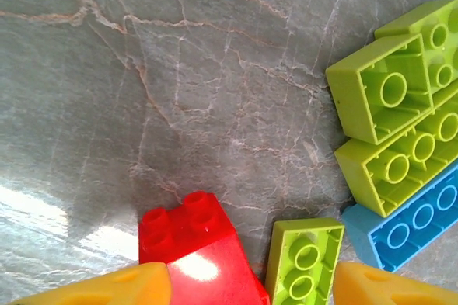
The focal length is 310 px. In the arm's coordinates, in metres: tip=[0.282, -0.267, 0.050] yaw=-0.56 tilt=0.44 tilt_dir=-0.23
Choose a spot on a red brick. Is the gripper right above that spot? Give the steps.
Red brick: pixel (204, 275)
Going straight down, the gripper lands at: (241, 264)
Error right in the picture ≈ -0.012 m
Error up in the picture ≈ 0.000 m
Picture right, in the arm's axes = (cos(yaw), sin(yaw)) = (cos(-0.56), sin(-0.56)) = (0.847, -0.531)
Picture up, in the arm's axes = (-sin(yaw), cos(yaw)) = (0.531, 0.847)
Move = error right · picture right + error up · picture up = -0.012 · (0.847, -0.531) + 0.000 · (0.531, 0.847) = (-0.010, 0.006) m
New position = tip + move = (0.282, -0.267) + (-0.010, 0.006) = (0.272, -0.261) m
Length of the move = √((-0.010)² + 0.006²) = 0.012 m
Lined up (within 0.02 m)? 0.012 < 0.02, so yes
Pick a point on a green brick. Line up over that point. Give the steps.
Green brick: pixel (303, 279)
Going straight down, the gripper lands at: (241, 264)
Error right in the picture ≈ 0.041 m
Error up in the picture ≈ -0.035 m
Picture right, in the arm's axes = (cos(yaw), sin(yaw)) = (cos(-0.56), sin(-0.56)) = (0.847, -0.531)
Picture up, in the arm's axes = (-sin(yaw), cos(yaw)) = (0.531, 0.847)
Move = error right · picture right + error up · picture up = 0.041 · (0.847, -0.531) + (-0.035) · (0.531, 0.847) = (0.016, -0.051) m
New position = tip + move = (0.282, -0.267) + (0.016, -0.051) = (0.298, -0.318) m
Length of the move = √(0.016² + (-0.051)²) = 0.053 m
Lined up before the move (within 0.02 m)? 0.053 ≥ 0.02, so no
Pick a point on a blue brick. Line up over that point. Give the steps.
Blue brick: pixel (416, 216)
Going straight down, the gripper lands at: (241, 264)
Error right in the picture ≈ 0.097 m
Error up in the picture ≈ -0.010 m (measured parallel to the ground, though from here the point appears above the landing spot)
Picture right, in the arm's axes = (cos(yaw), sin(yaw)) = (cos(-0.56), sin(-0.56)) = (0.847, -0.531)
Picture up, in the arm's axes = (-sin(yaw), cos(yaw)) = (0.531, 0.847)
Move = error right · picture right + error up · picture up = 0.097 · (0.847, -0.531) + (-0.010) · (0.531, 0.847) = (0.077, -0.060) m
New position = tip + move = (0.282, -0.267) + (0.077, -0.060) = (0.359, -0.327) m
Length of the move = √(0.077² + (-0.060)²) = 0.098 m
Lined up before the move (within 0.02 m)? 0.098 ≥ 0.02, so no
